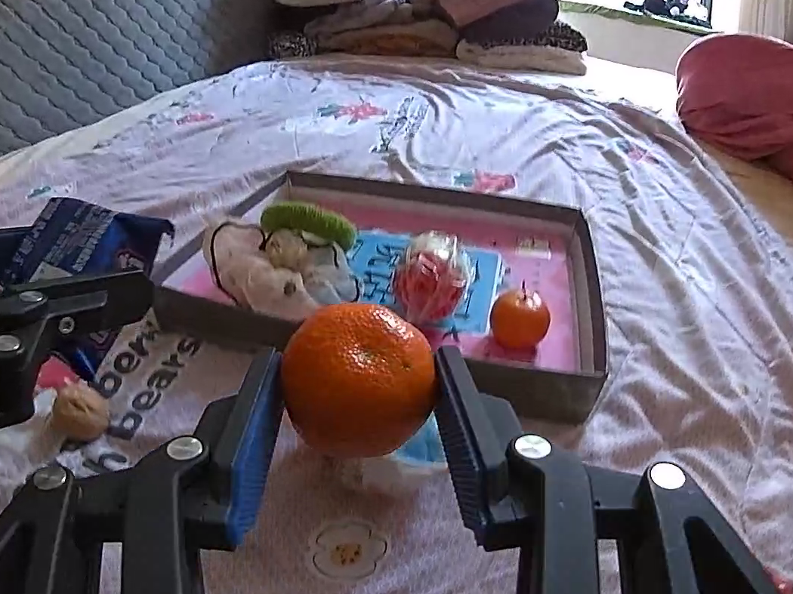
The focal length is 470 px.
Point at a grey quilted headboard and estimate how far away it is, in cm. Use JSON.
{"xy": [31, 13], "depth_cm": 64.2}
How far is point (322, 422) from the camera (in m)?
0.100
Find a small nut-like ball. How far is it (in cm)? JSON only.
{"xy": [81, 412], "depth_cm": 21.2}
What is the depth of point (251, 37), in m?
1.314
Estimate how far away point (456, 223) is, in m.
0.429
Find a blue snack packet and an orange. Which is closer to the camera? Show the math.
Blue snack packet: pixel (72, 235), depth ≈ 14.1 cm
Orange: pixel (358, 374), depth ≈ 10.1 cm
Depths: 10.1 < 14.1
Closer: orange
